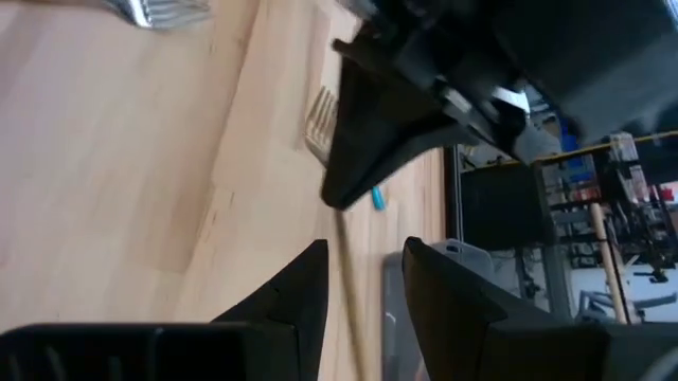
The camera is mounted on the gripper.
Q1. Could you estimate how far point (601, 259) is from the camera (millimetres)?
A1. 2109 millimetres

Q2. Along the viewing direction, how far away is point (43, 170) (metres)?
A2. 0.193 metres

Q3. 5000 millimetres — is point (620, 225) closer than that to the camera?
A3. yes

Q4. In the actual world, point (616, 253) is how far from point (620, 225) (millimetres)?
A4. 449 millimetres

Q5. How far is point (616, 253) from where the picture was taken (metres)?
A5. 2.094 metres

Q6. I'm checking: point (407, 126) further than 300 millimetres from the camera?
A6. no

